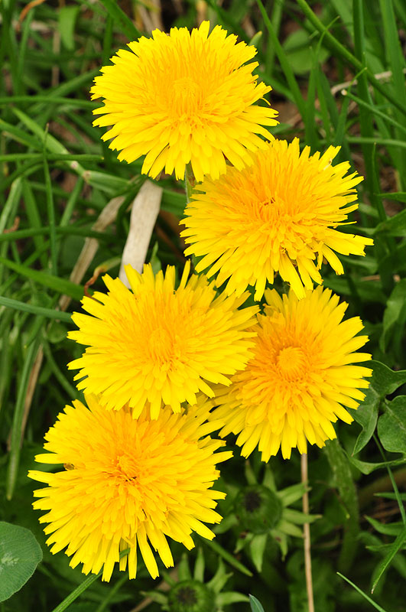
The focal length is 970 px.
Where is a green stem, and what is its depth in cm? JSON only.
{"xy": [347, 501], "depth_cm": 22.2}
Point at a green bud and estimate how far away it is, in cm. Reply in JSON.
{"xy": [258, 509], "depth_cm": 21.7}
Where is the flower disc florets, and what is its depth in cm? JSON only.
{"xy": [128, 485], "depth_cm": 18.3}
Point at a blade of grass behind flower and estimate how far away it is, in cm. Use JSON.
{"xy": [20, 418], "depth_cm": 23.7}
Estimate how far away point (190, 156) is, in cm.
17.3
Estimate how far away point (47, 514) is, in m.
0.19
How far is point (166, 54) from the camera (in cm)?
18.4
